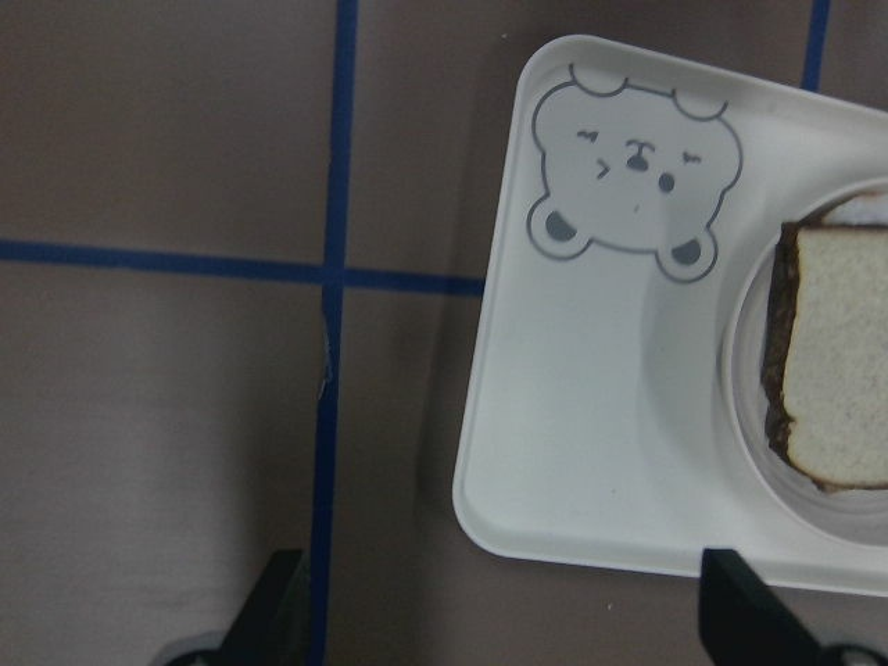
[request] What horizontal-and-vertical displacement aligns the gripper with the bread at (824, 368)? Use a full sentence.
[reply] Before approaching the bread at (824, 368), the arm must first move 18.1 cm right and 2.2 cm up.
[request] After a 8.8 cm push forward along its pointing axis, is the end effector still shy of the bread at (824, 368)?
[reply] yep
